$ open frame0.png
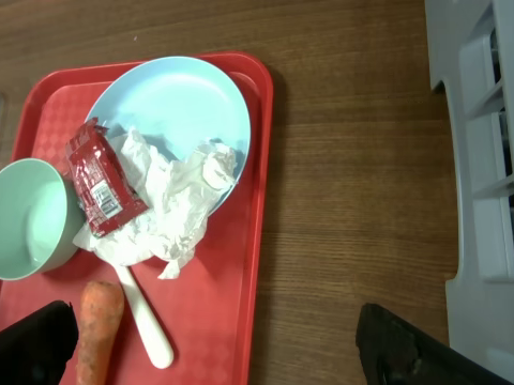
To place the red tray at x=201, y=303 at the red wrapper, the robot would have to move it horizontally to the left in the image.
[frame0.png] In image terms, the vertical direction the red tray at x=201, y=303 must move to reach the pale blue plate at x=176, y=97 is up.
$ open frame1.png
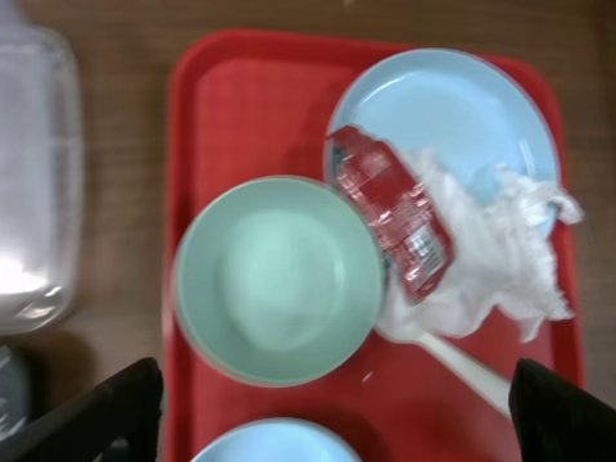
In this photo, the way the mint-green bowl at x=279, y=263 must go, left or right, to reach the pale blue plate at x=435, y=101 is right.
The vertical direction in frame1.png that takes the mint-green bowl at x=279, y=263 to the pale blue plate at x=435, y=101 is up.
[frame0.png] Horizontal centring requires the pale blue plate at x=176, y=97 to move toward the right.
